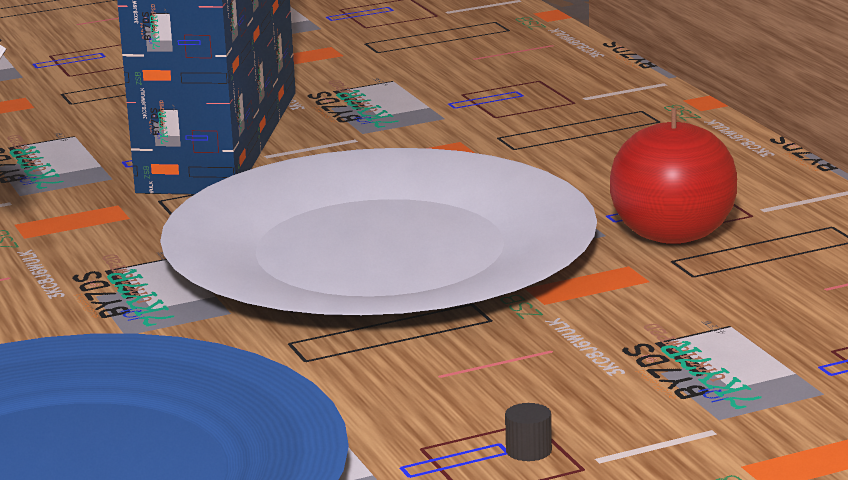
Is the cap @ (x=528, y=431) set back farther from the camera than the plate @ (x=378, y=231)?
no
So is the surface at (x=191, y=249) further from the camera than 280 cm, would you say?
no
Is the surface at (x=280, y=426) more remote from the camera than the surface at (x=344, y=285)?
no
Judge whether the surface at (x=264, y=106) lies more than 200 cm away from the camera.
no
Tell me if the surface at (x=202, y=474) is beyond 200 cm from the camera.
no
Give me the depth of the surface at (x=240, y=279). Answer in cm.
110.0 cm
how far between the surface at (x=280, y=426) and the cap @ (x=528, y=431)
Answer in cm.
10.6 cm
